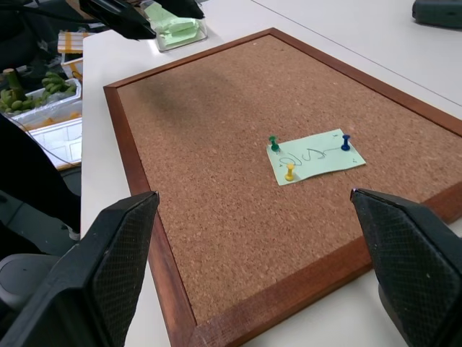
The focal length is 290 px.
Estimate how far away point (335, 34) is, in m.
0.445
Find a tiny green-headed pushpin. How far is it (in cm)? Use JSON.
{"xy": [275, 147], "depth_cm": 26.0}
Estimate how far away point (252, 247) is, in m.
0.198
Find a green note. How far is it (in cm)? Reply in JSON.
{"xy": [316, 155], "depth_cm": 25.0}
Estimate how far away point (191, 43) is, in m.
0.511
